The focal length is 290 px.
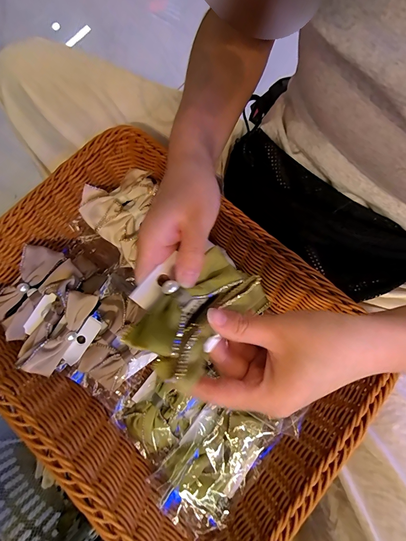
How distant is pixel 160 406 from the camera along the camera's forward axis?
0.973 feet

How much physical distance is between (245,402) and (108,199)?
260 millimetres

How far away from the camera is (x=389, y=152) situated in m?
0.195

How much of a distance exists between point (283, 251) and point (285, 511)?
0.224 metres

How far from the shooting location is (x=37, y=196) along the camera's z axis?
1.014 ft

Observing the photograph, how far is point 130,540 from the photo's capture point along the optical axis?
0.773 ft

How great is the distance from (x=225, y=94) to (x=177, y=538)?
41.4 cm

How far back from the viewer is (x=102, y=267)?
34.4 centimetres

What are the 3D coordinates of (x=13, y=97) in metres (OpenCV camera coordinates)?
(-0.238, -0.217, 0.367)

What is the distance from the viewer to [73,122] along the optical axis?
377 mm

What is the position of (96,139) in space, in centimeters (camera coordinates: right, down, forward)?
(-11.9, -14.7, 32.6)

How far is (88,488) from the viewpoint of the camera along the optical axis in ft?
0.800

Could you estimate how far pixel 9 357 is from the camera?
29.1 cm

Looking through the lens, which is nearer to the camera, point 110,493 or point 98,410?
point 110,493

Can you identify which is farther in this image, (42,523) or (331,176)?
(42,523)

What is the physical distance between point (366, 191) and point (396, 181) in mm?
49

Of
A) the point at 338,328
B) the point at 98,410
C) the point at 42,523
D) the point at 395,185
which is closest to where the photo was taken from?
the point at 338,328

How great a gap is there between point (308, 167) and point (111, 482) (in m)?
0.356

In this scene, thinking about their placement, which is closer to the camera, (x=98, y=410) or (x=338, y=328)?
(x=338, y=328)

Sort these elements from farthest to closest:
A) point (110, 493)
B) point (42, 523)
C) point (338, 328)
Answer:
1. point (42, 523)
2. point (110, 493)
3. point (338, 328)

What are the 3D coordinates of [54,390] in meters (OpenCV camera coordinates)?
(-0.150, 0.122, 0.296)

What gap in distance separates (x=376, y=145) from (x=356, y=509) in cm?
28.4

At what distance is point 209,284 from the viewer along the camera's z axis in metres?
0.205
